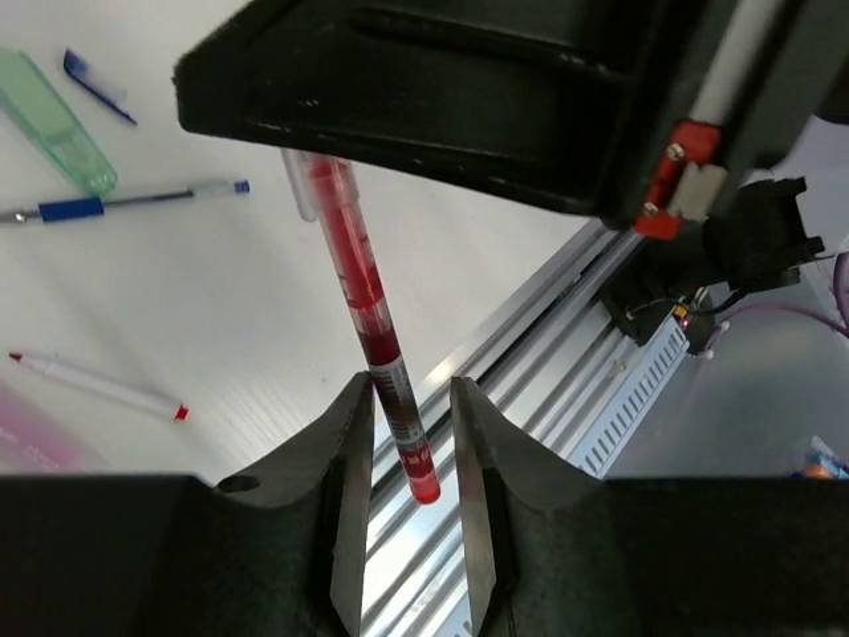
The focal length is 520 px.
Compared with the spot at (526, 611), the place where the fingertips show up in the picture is higher.
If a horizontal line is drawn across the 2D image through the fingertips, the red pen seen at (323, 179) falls above it.
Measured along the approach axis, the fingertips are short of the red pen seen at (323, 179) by 1.6 centimeters.
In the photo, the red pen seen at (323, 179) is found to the left of the gripper.
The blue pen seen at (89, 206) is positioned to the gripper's left.
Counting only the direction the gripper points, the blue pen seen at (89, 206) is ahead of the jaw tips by 15.0 centimeters.
